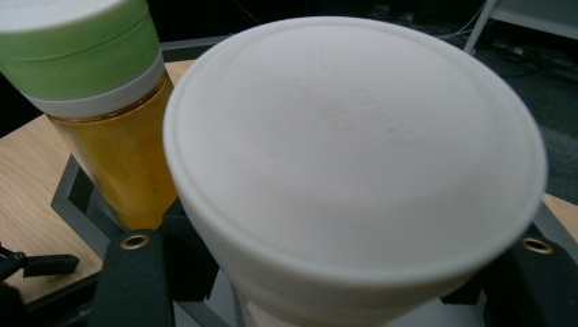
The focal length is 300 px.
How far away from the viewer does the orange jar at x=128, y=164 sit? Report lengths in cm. 14.3 cm
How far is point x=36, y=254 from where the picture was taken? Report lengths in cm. 30.0 cm
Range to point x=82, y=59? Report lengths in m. 0.103 m
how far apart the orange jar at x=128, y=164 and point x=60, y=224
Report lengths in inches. 10.2 in
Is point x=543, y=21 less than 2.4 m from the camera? yes
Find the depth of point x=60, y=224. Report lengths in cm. 32.2 cm
